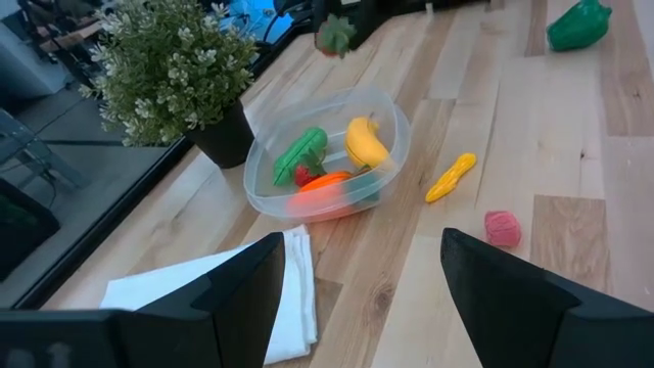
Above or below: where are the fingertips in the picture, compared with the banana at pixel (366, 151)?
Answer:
Below
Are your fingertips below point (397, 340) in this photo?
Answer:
No
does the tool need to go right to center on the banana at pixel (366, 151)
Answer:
Yes
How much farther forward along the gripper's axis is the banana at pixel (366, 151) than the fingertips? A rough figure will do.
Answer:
About 23 cm
